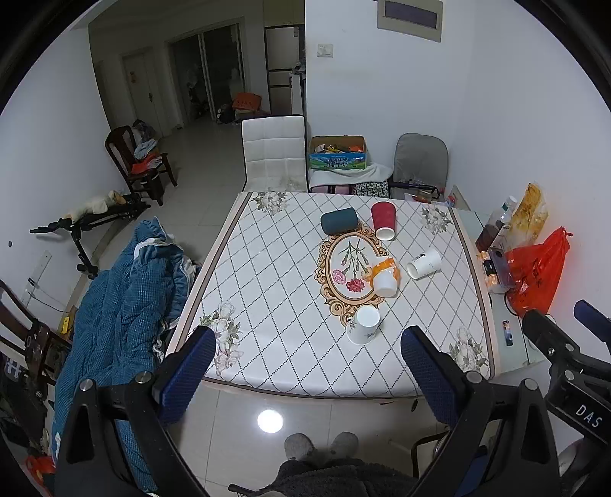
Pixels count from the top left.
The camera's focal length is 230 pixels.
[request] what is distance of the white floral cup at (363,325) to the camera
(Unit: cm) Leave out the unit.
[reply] 45.8
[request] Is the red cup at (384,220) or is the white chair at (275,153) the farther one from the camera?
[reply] white chair
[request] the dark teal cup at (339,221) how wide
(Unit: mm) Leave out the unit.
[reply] 77
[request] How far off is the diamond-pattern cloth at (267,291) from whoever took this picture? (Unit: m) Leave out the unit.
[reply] 0.615
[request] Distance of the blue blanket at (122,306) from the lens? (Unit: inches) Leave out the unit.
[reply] 32.8
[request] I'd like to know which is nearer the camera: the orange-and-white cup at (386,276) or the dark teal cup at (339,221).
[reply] orange-and-white cup
